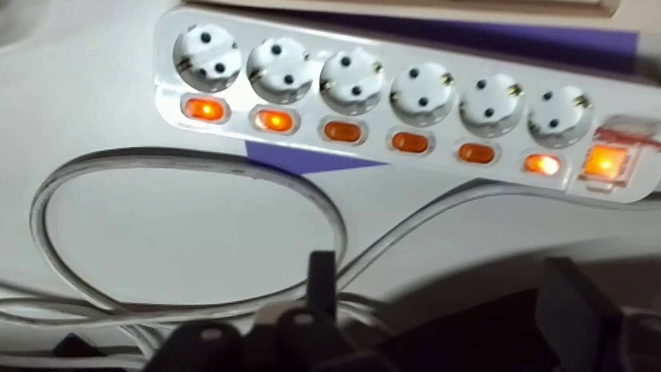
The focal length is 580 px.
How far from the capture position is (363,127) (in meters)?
0.354

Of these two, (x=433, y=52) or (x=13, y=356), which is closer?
(x=433, y=52)

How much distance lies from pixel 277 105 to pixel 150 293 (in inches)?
7.73

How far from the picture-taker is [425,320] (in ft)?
1.494

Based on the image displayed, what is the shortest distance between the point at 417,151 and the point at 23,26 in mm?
257

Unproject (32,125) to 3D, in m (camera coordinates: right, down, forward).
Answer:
(-0.200, -0.040, 0.396)

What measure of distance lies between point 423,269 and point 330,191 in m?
0.095

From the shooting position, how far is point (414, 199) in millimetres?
414

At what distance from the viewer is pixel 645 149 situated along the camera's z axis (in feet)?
1.156

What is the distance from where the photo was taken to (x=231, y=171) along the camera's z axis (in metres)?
0.398

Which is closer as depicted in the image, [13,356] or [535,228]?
[535,228]

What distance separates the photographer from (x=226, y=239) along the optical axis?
16.89 inches

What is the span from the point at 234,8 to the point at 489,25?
0.154 meters

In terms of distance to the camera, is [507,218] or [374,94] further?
[507,218]

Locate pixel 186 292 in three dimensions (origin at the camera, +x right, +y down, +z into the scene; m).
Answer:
(-0.111, 0.083, 0.448)

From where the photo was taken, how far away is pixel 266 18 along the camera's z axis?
13.19 inches

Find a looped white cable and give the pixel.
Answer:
(182,161)

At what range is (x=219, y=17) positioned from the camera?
0.329 m

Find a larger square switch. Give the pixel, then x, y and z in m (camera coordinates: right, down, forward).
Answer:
(605, 163), at (0.170, -0.013, 0.358)
